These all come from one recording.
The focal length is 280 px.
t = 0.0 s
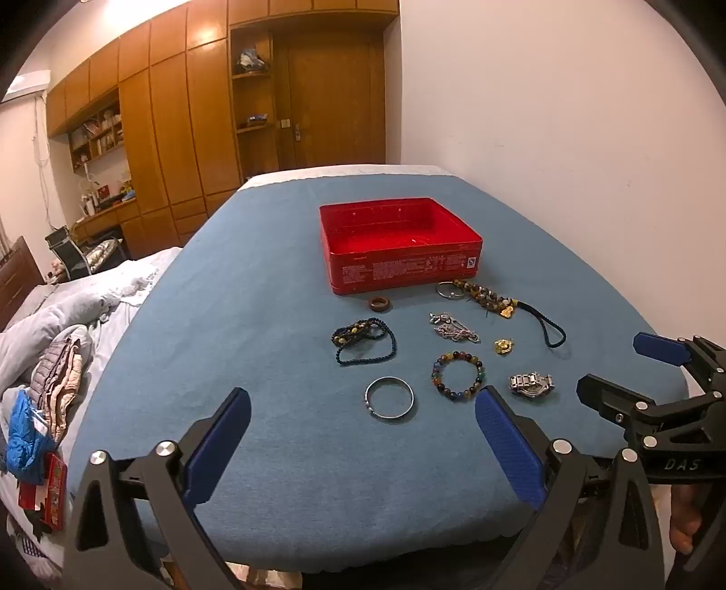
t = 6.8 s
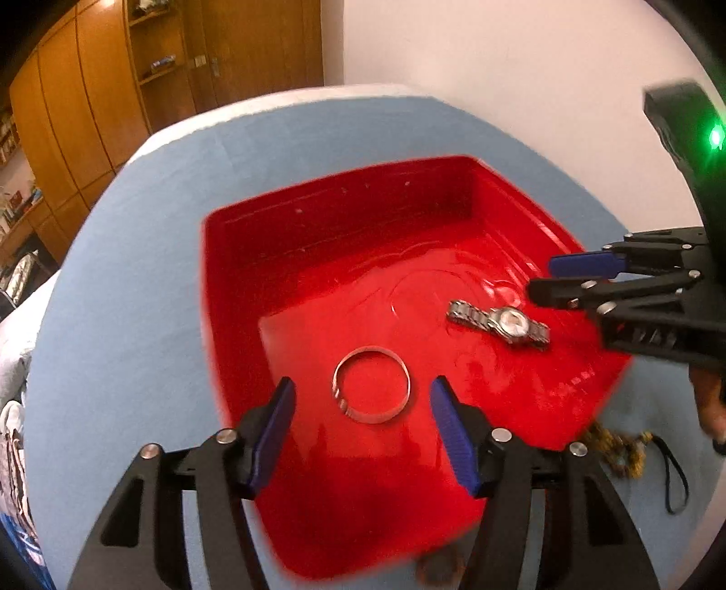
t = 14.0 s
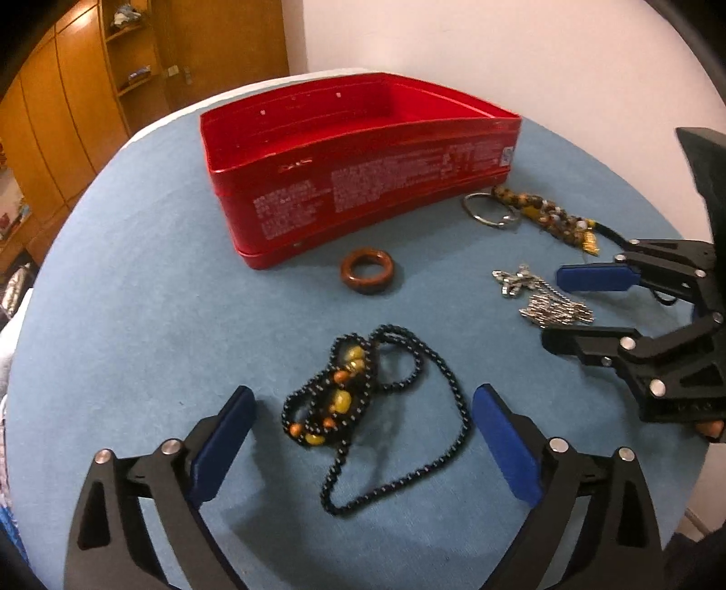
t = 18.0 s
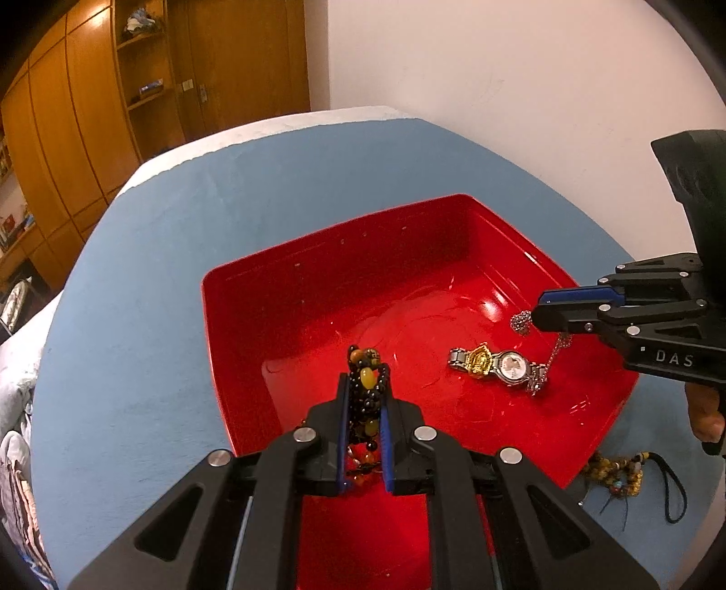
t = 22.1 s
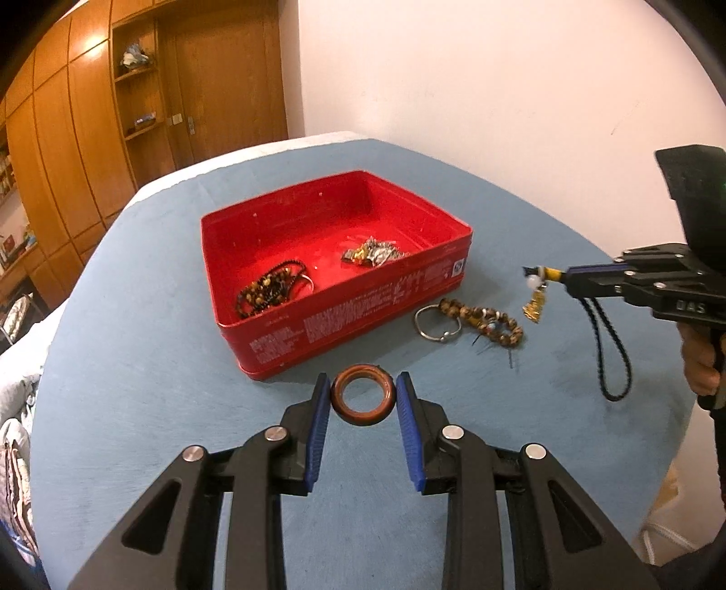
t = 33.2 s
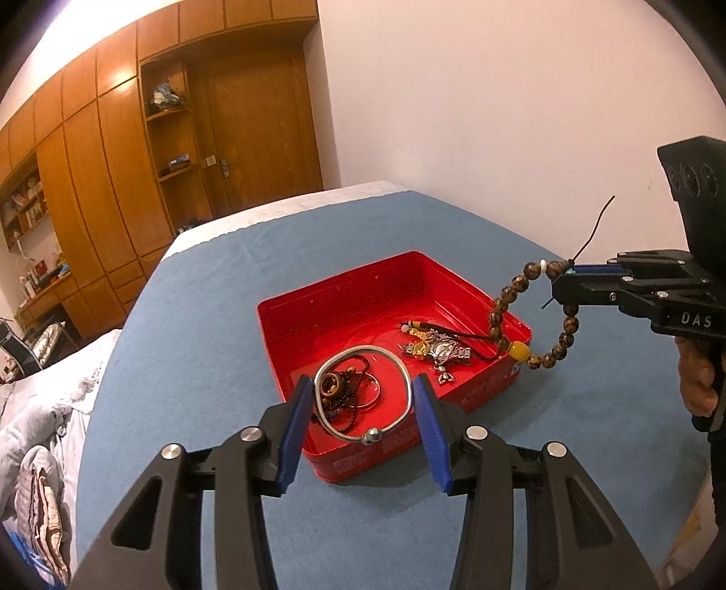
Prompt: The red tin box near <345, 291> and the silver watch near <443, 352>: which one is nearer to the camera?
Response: the silver watch

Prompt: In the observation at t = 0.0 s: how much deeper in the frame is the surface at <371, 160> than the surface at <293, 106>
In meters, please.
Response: 0.49 m

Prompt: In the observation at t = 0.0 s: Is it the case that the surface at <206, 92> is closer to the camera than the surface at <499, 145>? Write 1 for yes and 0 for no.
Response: 0

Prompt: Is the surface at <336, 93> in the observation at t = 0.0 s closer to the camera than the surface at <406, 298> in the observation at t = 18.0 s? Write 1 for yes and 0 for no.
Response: 0

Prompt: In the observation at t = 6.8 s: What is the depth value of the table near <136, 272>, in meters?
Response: 0.23 m

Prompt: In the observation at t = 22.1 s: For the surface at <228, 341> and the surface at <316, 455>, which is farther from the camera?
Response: the surface at <228, 341>

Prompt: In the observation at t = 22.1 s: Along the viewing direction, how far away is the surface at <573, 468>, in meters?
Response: 0.14 m

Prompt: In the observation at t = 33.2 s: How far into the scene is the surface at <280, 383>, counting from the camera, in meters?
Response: 0.24 m

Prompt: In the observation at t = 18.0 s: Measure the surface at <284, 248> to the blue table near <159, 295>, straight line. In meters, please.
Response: 0.18 m

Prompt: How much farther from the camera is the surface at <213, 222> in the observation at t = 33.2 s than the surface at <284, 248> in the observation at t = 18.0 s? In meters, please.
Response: 0.80 m

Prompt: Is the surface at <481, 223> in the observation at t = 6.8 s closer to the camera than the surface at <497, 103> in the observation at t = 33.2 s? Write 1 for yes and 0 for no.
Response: 1

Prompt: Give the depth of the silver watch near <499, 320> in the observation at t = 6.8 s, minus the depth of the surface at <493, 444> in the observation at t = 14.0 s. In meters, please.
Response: 0.11 m

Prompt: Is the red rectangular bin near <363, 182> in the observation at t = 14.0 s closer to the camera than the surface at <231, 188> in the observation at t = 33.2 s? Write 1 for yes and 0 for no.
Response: 1

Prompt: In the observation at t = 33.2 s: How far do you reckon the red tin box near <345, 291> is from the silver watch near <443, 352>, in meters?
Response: 0.16 m

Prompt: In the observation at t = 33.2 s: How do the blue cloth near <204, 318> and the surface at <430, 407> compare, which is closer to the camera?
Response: the surface at <430, 407>

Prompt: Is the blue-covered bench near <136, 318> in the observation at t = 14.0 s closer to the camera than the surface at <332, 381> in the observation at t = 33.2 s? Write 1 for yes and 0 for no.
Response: 1

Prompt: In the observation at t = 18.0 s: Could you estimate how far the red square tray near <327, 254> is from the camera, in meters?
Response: 0.22 m

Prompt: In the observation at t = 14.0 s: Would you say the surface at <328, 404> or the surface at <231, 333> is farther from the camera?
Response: the surface at <231, 333>

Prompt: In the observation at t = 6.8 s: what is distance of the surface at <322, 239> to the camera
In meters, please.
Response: 0.23 m

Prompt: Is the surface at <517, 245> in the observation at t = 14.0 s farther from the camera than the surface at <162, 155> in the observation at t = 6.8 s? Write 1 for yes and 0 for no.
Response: 0

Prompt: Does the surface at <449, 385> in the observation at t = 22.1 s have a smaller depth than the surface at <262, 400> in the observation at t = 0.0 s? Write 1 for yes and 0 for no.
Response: 1

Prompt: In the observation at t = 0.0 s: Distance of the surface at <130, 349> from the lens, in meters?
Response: 0.32 m

